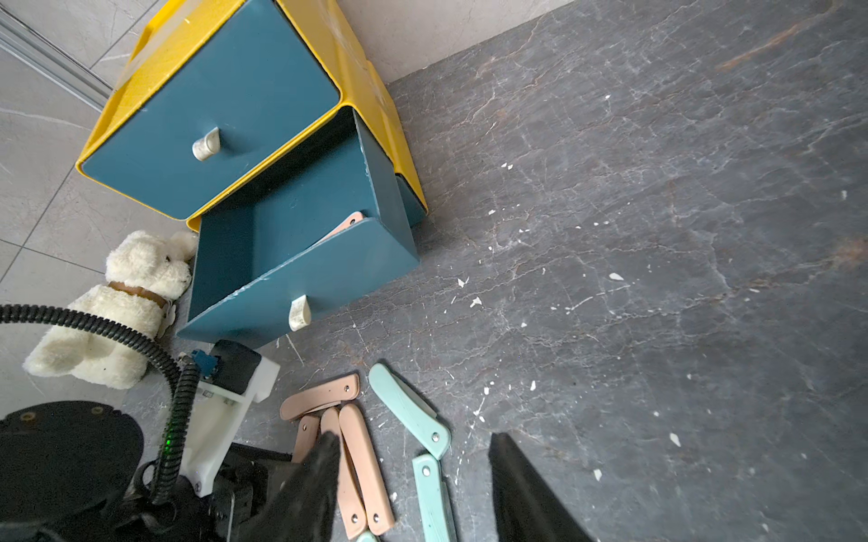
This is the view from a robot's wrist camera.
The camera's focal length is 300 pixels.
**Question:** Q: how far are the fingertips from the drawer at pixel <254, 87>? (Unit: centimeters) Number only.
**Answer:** 22

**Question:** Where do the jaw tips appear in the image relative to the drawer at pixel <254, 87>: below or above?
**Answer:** below

